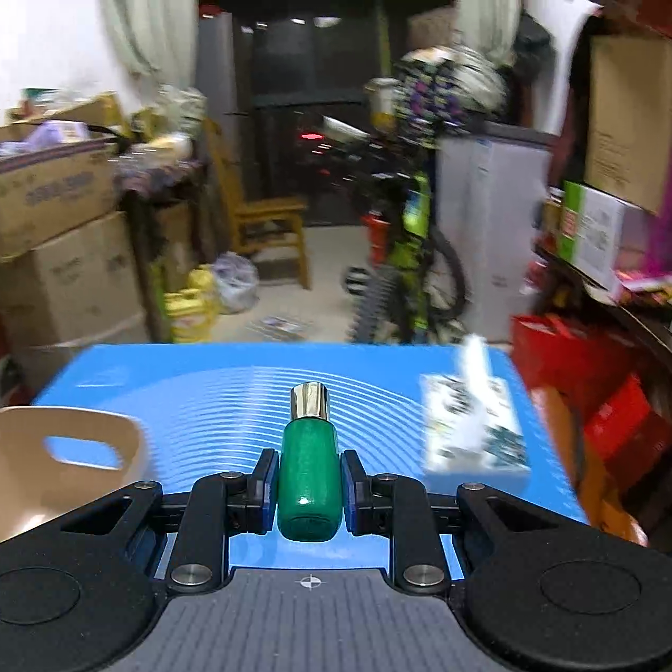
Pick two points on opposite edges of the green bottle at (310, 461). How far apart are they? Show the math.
Real span: about 1.9 cm
Opposite edges: (280, 461), (340, 462)
Span in pixels = sqrt((340 - 280)^2 + (462 - 461)^2) = 60 px
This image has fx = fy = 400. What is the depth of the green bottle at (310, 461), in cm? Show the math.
Distance from the camera = focal length * real span / span in pixels = 400 * 1.9 / 60 = 12.7 cm
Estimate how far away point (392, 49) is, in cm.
214.8
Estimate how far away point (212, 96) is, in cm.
176.8
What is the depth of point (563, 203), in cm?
82.0
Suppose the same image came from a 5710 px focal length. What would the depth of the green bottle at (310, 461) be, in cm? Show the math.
Distance from the camera = focal length * real span / span in pixels = 5710 * 1.9 / 60 = 180.8 cm
